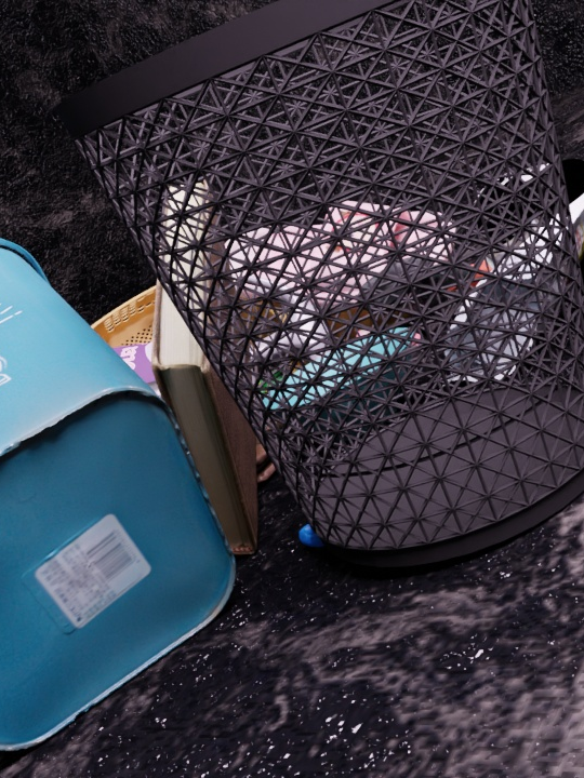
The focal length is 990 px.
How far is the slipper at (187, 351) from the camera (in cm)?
93.3
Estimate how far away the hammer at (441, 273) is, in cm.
74.0
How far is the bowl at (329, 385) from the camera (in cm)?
71.6
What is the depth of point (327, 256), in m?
0.840
